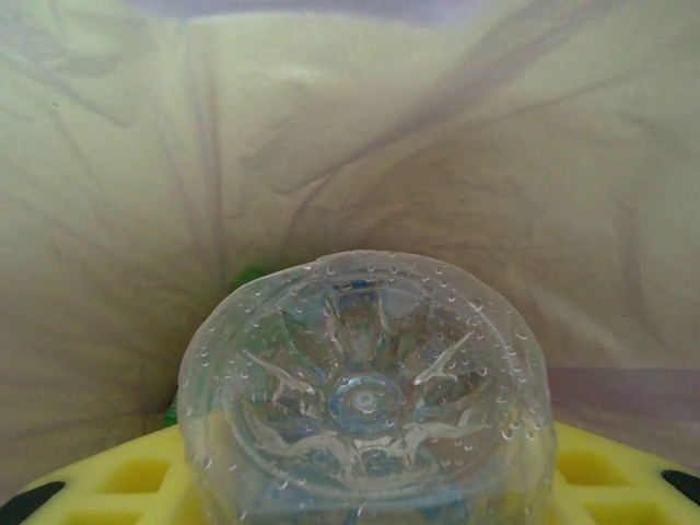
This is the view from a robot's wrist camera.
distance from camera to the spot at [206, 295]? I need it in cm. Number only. 25.6
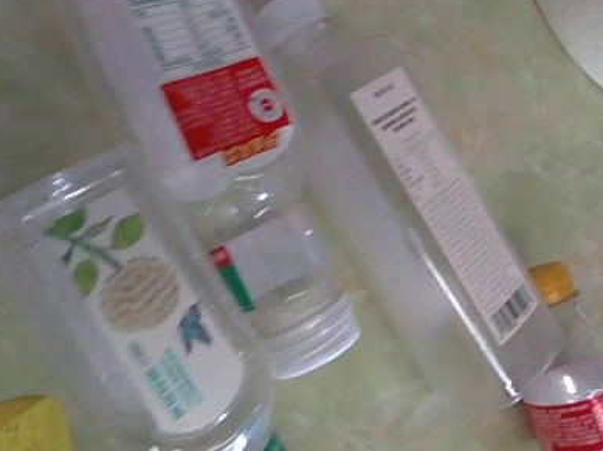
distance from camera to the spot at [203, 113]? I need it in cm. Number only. 21.3
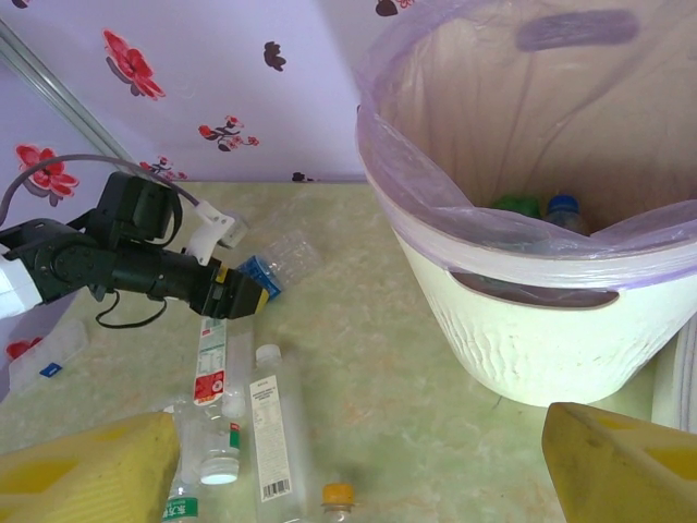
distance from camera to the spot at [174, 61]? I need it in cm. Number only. 63.5
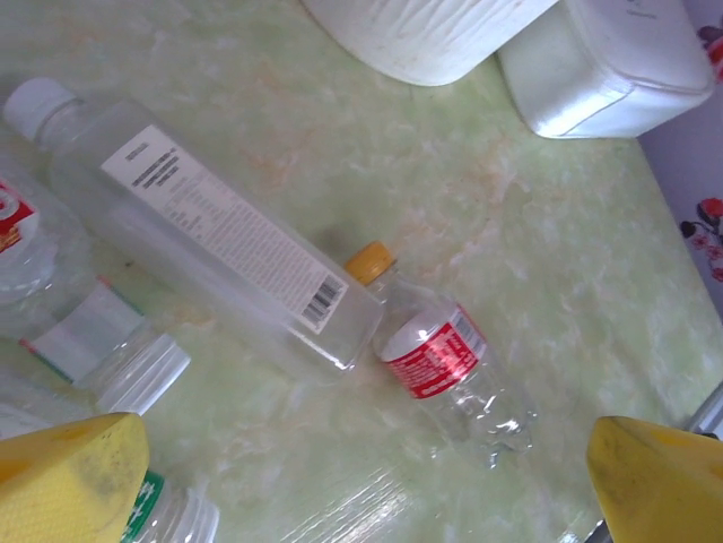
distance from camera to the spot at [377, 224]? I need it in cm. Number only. 33.2
